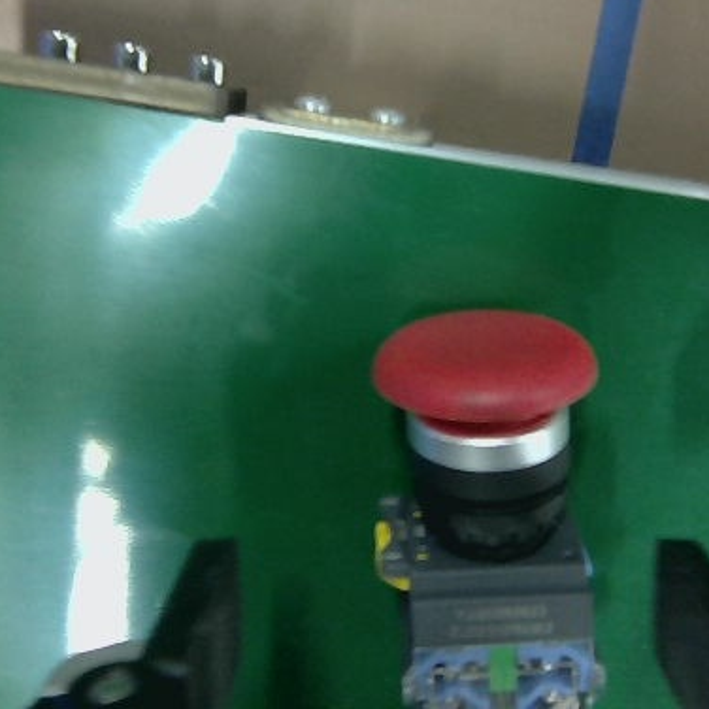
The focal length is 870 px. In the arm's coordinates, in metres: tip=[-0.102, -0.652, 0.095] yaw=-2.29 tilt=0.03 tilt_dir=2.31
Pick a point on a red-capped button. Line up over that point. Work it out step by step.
Red-capped button: pixel (494, 370)
Spot straight below the gripper: (454, 547)
Offset right in the picture ~ 0.008 m
Offset up in the picture ~ 0.036 m
Picture right, in the arm's axes = (cos(yaw), sin(yaw)) = (cos(-2.29), sin(-2.29)) = (-0.659, -0.752)
Picture up, in the arm's axes = (-sin(yaw), cos(yaw)) = (0.752, -0.659)
Move = offset right * picture right + offset up * picture up = 0.008 * (-0.659, -0.752) + 0.036 * (0.752, -0.659) = (0.022, -0.030) m
Target = tip + move = (-0.102, -0.652) + (0.022, -0.030) = (-0.080, -0.682) m
Length of the move = sqrt(0.022**2 + (-0.030)**2) = 0.037 m
Lined up to begin with (within 0.02 m)? 0.037 >= 0.02, so no
